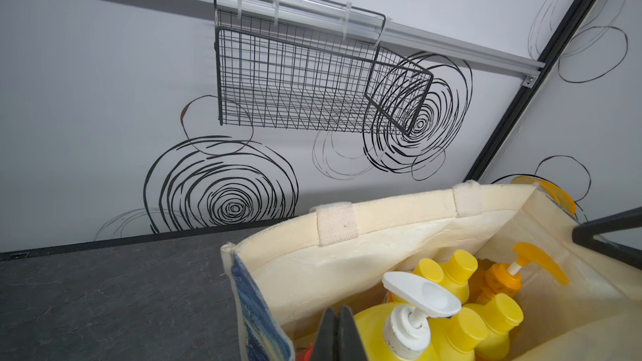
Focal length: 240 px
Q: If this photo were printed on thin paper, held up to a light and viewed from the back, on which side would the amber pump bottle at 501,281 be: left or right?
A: left
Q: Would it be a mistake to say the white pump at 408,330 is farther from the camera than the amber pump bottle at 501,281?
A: yes
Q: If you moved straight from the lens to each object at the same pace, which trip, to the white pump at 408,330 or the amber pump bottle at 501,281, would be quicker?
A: the white pump
